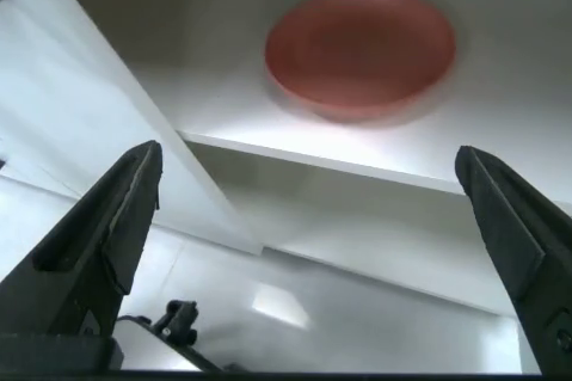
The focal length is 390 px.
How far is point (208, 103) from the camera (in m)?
0.42
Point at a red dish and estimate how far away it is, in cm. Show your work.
Position in the image: (360, 47)
Opposite edges: (267, 63), (454, 43)
Size in pixels = √((454 - 267)² + (63 - 43)²) = 188 px
Actual size ≈ 17.4 cm
Depth = focal length × actual size / size in pixels = 390 × 17.4 / 188 = 36.1 cm
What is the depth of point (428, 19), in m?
0.37
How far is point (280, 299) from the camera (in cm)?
69.2
